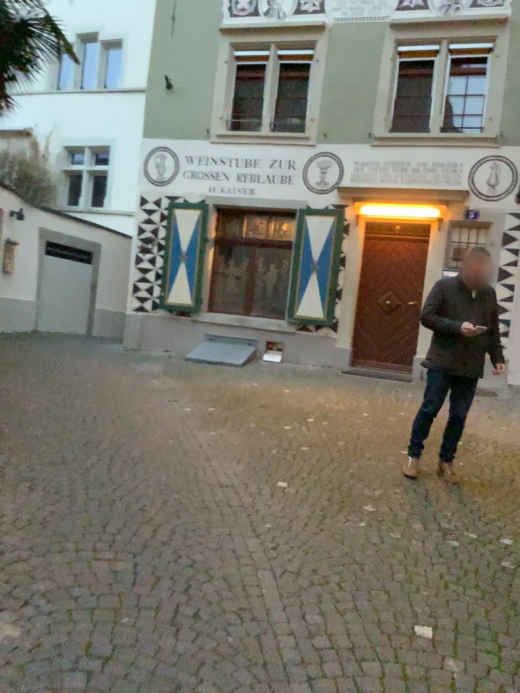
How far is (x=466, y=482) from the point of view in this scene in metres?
4.38

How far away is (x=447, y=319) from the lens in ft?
13.9

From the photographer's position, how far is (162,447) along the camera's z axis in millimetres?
4500

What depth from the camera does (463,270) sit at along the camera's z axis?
427cm

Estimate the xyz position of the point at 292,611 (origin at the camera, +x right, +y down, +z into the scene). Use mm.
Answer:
(140, 1142, 2430)

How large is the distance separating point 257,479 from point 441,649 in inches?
76.2

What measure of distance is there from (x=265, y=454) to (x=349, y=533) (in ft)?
4.64

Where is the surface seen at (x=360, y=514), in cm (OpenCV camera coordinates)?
(62, 107, 354)

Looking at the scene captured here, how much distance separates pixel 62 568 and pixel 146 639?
0.58 m

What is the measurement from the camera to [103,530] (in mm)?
2902

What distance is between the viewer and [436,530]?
340cm

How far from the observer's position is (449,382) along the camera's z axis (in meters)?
4.24

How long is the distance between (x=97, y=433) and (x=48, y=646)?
266 centimetres

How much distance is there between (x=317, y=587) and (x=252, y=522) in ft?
2.41

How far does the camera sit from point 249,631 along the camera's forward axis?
2.26m

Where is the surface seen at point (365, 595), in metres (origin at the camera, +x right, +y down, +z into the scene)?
(0.48, 1.15, 2.61)

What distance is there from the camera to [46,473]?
11.6ft
